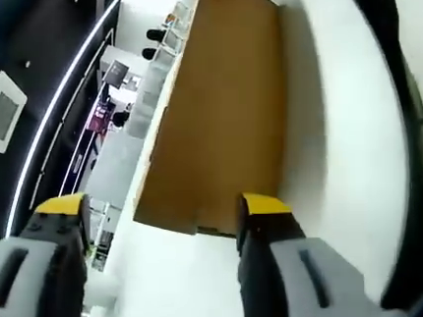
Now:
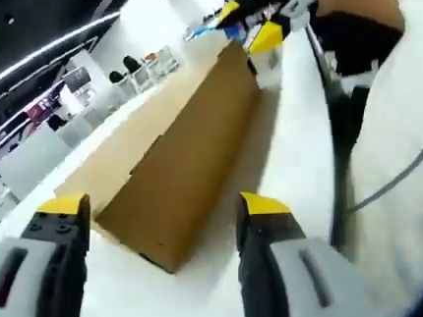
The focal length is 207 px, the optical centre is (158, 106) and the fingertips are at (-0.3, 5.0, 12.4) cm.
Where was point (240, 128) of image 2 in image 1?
[277, 52]
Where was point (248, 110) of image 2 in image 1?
[276, 33]
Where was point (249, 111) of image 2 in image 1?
[278, 33]
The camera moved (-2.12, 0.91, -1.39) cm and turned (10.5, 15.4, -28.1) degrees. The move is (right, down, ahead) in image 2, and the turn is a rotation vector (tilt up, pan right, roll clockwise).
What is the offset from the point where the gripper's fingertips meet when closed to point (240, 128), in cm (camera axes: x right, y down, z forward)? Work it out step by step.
In image 1: (277, 52)
Lens distortion: too large to triangulate
Depth by eye ≈ 25.1 cm
Right of the camera ≈ 10.5 cm
Down from the camera ≈ 2.7 cm
Offset = (right, down, depth) - fingertips = (10.5, 2.7, 25.1) - (-0.3, 5.0, 12.4) = (10.8, -2.3, 12.7) cm
Would closing now pinch that exact spot? no
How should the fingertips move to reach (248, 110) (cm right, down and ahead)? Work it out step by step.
In image 1: (276, 33)
Lens distortion: too large to triangulate
Depth by eye ≈ 27.6 cm
Right of the camera ≈ 12.7 cm
Down from the camera ≈ 0.5 cm
Offset = (right, down, depth) - fingertips = (12.7, 0.5, 27.6) - (-0.3, 5.0, 12.4) = (13.0, -4.5, 15.2) cm
Would closing now pinch that exact spot? no
